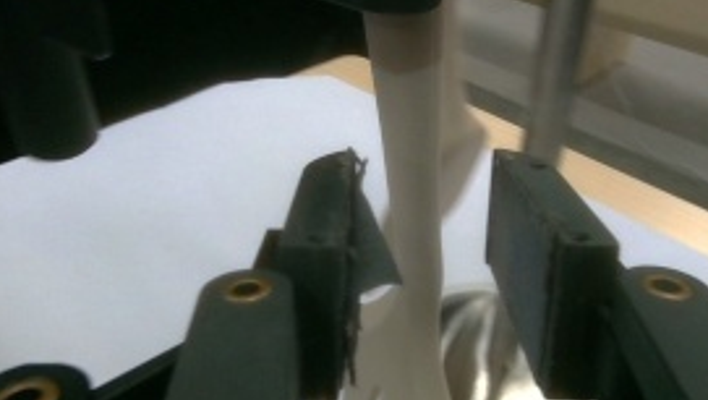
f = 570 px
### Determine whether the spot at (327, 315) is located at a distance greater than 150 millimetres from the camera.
No.

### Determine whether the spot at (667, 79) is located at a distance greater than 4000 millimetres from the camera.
No.

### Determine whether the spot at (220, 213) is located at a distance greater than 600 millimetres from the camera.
No.

